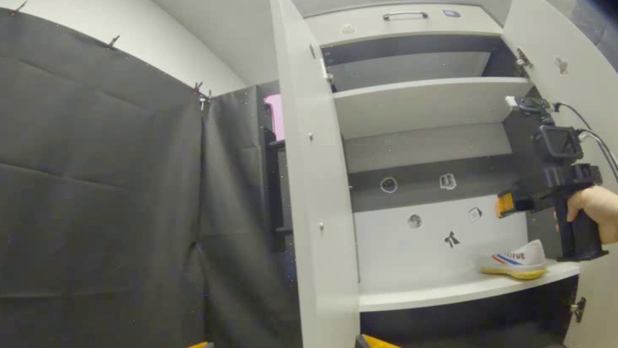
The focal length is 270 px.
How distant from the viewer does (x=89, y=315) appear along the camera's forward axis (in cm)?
50.0

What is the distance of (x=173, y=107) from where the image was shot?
1.175 m

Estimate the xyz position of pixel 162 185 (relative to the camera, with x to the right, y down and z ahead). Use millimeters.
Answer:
(-586, 39, 974)

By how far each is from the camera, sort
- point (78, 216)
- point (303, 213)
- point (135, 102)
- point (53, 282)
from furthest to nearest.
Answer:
point (135, 102) → point (78, 216) → point (53, 282) → point (303, 213)

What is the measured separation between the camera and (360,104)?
23.62 inches

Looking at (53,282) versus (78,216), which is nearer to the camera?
(53,282)

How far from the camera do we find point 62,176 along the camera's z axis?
580 millimetres

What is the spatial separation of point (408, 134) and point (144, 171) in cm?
94.5

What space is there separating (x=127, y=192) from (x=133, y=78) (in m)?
0.617

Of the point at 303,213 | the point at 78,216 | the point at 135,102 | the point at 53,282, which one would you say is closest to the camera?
the point at 303,213

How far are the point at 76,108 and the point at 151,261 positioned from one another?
0.712 metres

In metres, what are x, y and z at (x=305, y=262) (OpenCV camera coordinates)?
(-0.002, 0.083, 0.212)

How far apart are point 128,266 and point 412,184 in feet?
3.086

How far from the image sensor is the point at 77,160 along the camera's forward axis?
647 mm

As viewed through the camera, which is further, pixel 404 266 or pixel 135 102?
pixel 135 102

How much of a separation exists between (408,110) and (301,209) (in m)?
0.520

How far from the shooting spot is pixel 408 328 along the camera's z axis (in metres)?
0.543

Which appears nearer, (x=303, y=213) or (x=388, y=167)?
(x=303, y=213)

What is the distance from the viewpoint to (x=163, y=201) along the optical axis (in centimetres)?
95.1

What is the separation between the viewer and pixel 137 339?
607 millimetres

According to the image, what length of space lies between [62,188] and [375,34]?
1005 millimetres

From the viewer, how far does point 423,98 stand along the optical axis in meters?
0.561

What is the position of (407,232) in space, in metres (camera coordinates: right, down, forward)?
(0.261, 0.164, 0.661)
